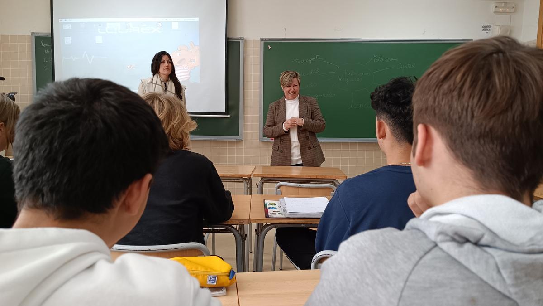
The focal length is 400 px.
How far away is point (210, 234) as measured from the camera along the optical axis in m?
4.16

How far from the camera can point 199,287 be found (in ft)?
2.23

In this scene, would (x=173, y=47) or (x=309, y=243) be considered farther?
(x=173, y=47)

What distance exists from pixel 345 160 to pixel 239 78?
1.80 meters

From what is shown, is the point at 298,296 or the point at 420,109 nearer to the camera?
the point at 420,109

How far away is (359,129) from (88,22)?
379 cm

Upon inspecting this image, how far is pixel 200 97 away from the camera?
207 inches

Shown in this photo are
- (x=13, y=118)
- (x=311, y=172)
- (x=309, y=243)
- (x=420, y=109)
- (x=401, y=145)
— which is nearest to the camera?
(x=420, y=109)

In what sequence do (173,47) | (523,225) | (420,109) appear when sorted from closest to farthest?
(523,225) → (420,109) → (173,47)

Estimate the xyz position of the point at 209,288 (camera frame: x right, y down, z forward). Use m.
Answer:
(-0.20, 0.44, 1.30)

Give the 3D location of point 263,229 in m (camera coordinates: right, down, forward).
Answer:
(-0.05, 0.46, 2.42)

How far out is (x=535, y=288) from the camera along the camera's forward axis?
0.57 metres

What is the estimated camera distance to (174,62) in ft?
17.2

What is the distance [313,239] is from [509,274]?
6.56ft

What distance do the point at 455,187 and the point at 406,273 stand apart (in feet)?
0.65

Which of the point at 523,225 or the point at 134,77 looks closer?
the point at 523,225

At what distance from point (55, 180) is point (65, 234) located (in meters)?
0.11

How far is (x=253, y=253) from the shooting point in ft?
12.8

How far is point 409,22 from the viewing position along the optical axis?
5258 millimetres

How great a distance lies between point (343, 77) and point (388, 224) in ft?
13.4

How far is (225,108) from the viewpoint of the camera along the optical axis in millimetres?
5301

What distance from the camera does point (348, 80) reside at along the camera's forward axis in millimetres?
5309

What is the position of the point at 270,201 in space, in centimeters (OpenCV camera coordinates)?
(0, 32, 267)
